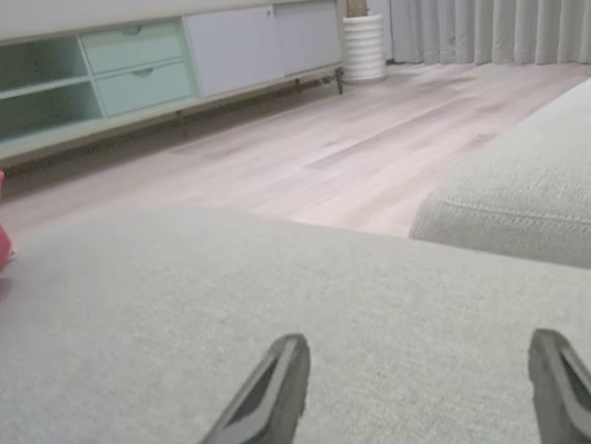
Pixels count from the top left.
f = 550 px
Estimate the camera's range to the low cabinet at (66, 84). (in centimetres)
approx. 223.8 centimetres

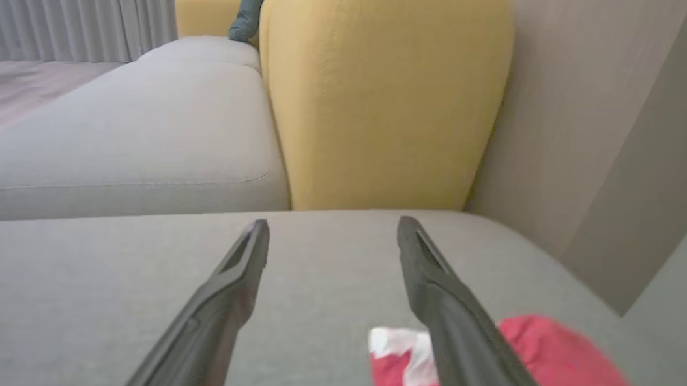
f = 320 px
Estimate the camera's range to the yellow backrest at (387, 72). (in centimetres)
approx. 42.8 centimetres

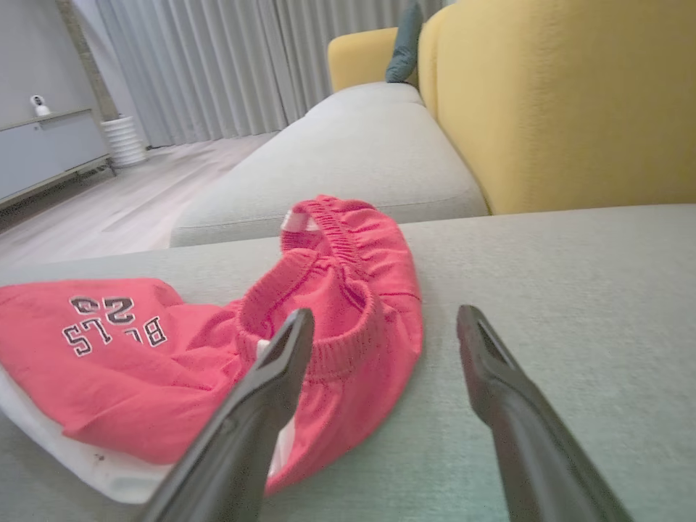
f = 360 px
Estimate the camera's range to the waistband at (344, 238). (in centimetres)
approx. 23.4 centimetres

